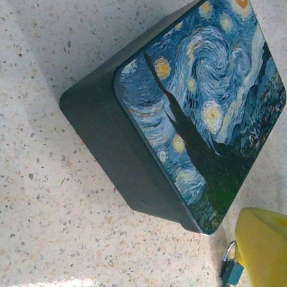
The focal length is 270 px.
The arm's lateral step to align the jaws with the night-sky painted rectangular tin @ (x=197, y=96) is 6 centimeters right.
The arm's lateral step to align the jaws with the small blue metal padlock @ (x=230, y=268) is 13 centimeters right.
The gripper's remaining advance to be level with the night-sky painted rectangular tin @ (x=197, y=96) is 10 centimeters.
Moving straight along its axis, the tool tip reaches the level of the small blue metal padlock @ (x=230, y=268) after 12 centimeters.
